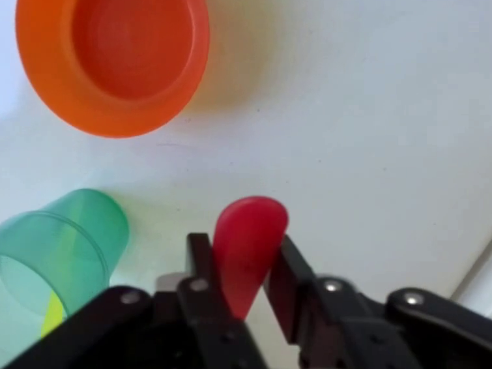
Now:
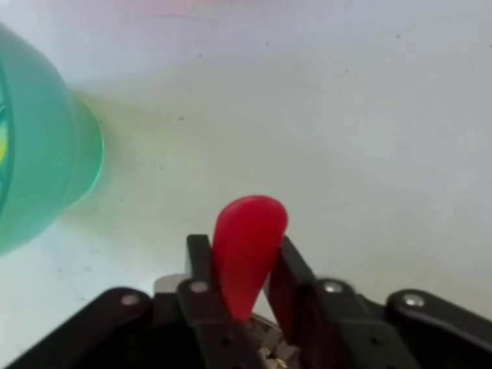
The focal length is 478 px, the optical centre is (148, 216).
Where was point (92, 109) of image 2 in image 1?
[118, 202]
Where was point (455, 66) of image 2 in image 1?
[360, 179]
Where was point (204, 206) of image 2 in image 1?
hidden
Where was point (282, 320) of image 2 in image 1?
on the gripper
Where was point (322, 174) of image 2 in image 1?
hidden
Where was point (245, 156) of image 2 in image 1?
hidden
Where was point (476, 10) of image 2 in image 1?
[373, 142]
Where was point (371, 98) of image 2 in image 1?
[304, 198]
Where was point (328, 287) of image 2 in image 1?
on the gripper
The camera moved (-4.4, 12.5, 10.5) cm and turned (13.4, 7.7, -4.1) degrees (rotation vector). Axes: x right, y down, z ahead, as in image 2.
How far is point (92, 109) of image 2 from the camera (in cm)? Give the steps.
In image 1: (118, 202)
Lens distortion: small
Corrected for the turn = (118, 202) rotated by (-13.4, -7.7, 4.1) degrees = (48, 311)
Shift in y = 311 - 109 = 202 px
Pixels from centre = 311 - 216 = 95 px
Depth = (focal length × move down - pixels from centre × move ahead) / shift = (478 × 12.5 - 95 × 10.5) / 202 = (5975 - 997.5) / 202 = 4977.5 / 202 = 24.6 cm
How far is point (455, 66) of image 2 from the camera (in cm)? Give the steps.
In image 1: (360, 179)
Lens distortion: small
Corrected for the turn = (360, 179) rotated by (-13.4, -7.7, 4.1) degrees = (287, 303)
Shift in y = 303 - 66 = 237 px
Pixels from centre = 303 - 216 = 87 px
Depth = (focal length × move down - pixels from centre × move ahead) / shift = (478 × 12.5 - 87 × 10.5) / 237 = (5975 - 913.5) / 237 = 5061.5 / 237 = 21.4 cm
